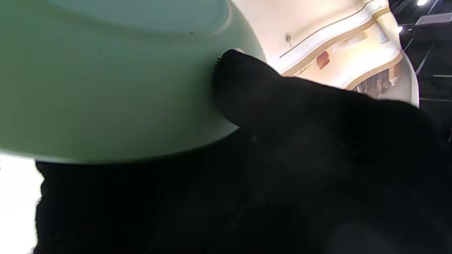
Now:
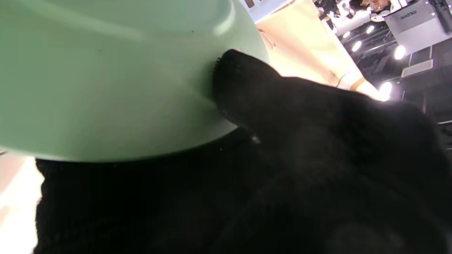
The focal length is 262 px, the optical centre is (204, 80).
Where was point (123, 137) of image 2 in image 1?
moved
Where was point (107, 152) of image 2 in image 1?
moved
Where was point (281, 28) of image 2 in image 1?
out of view
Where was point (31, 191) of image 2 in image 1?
hidden
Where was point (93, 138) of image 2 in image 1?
moved
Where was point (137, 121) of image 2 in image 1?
moved
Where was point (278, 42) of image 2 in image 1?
out of view
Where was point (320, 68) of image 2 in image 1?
out of view
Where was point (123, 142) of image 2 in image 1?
moved
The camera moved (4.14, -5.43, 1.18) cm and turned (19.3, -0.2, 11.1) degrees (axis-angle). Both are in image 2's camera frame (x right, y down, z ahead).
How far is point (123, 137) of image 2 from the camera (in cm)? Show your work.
Match in image 1: it moved, so can't triangulate
Estimated depth ~ 8.2 cm
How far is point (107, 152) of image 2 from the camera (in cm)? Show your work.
Match in image 1: it moved, so can't triangulate
Estimated depth ~ 7.9 cm
